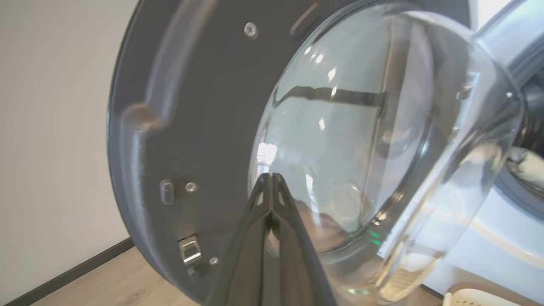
So how far away from us is pixel x=480, y=251 in this picture? (in millimetres) Roughly is fine. Answer: 409
How far from the camera would you say pixel x=489, y=255 is? (in millimetres) Roughly is fine. Answer: 395
Quick check: how far is pixel x=489, y=255 from pixel x=480, y=251? (in millimetres) Roughly is fine. Answer: 16
